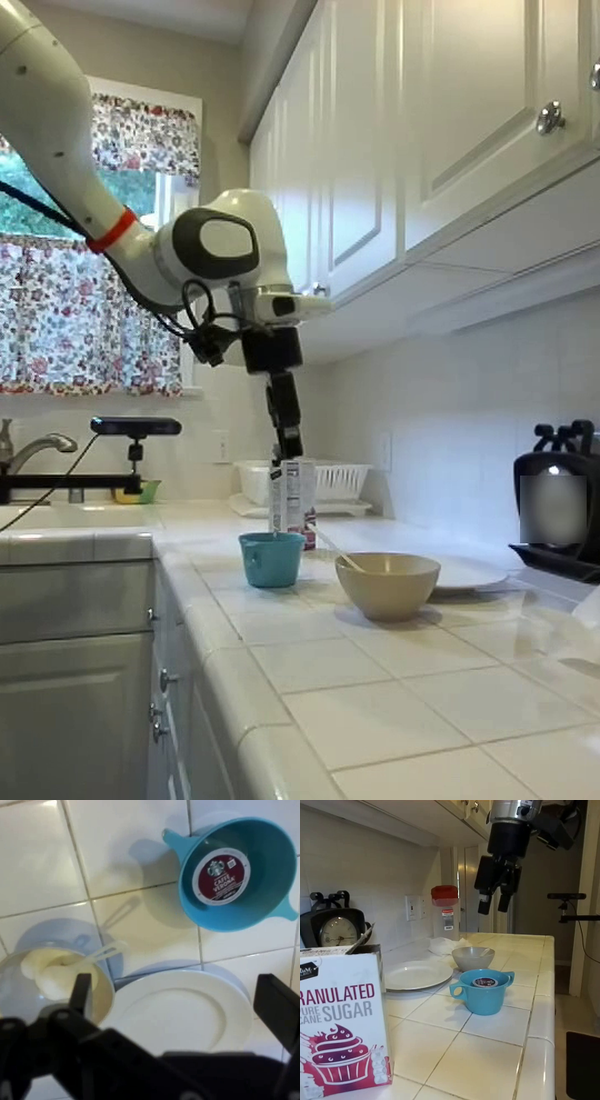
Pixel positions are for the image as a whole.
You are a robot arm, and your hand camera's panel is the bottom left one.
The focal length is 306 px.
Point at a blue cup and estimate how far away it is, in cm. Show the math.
Position in the image: (279, 862)
Endpoints: (226, 822), (242, 929)
Size in the image = sqrt((242 - 226)**2 + (929 - 822)**2) = 108 px
Actual size ~ 9.8 cm
Depth = focal length * actual size / size in the image = 306 * 9.8 / 108 = 27.8 cm
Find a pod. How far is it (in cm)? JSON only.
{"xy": [221, 877], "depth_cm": 26.8}
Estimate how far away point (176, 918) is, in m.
0.341
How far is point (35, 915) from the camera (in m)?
0.333
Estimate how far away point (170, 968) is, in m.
0.378
